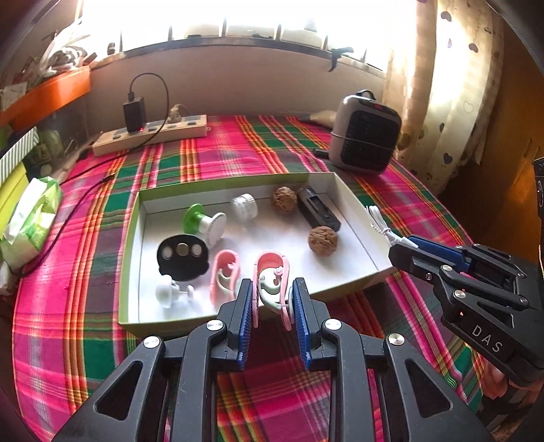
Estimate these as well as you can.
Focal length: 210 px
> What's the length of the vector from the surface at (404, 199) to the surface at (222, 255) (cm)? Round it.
32
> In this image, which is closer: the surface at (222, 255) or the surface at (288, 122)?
surface at (222, 255)
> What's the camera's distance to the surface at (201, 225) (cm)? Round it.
18
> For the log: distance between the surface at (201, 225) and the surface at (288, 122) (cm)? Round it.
42
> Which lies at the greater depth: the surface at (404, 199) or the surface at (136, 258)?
surface at (404, 199)
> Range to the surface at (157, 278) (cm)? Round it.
17
